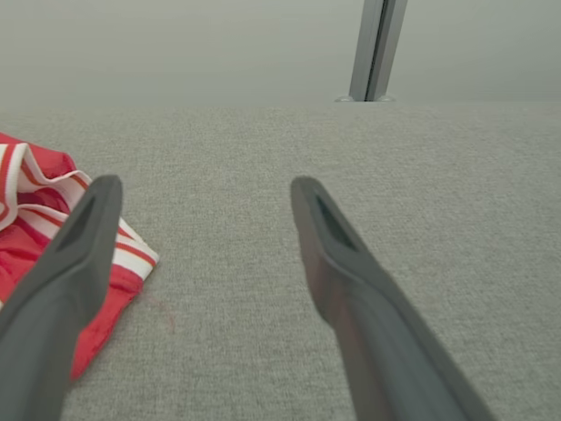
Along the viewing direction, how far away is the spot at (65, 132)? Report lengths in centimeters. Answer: 36.2 centimeters
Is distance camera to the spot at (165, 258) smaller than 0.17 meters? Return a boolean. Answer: False
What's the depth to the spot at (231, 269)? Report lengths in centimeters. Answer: 24.6 centimeters
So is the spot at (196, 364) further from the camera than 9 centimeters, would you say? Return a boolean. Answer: True
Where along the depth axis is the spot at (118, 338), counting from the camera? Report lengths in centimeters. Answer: 20.9 centimeters
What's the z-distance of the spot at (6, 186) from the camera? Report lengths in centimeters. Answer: 18.1 centimeters
